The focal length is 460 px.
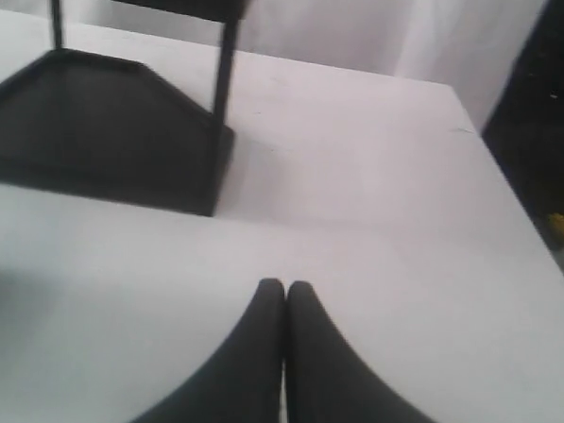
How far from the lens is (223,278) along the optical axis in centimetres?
33.9

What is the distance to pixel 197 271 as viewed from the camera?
13.41 inches

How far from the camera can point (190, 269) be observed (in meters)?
0.341

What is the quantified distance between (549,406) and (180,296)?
245 mm

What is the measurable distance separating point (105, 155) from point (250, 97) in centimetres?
22.3

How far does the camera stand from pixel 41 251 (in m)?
0.334

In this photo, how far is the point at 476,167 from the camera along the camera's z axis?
0.519 metres

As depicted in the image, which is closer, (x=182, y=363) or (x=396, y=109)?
(x=182, y=363)

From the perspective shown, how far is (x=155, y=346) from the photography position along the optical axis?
0.950 feet

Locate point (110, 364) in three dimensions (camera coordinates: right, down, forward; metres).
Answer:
(-0.099, 0.089, 0.276)

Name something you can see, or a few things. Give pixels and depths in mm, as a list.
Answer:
- table (382, 200): 443 mm

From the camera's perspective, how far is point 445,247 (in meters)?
0.402

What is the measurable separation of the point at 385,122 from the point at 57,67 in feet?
1.274

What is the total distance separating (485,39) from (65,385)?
784 millimetres

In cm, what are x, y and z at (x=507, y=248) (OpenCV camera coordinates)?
(19.9, 3.3, 41.4)

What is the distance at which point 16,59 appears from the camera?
22.00 inches

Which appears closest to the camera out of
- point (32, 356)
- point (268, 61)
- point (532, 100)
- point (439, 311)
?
point (32, 356)

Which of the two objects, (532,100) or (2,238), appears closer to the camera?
(2,238)
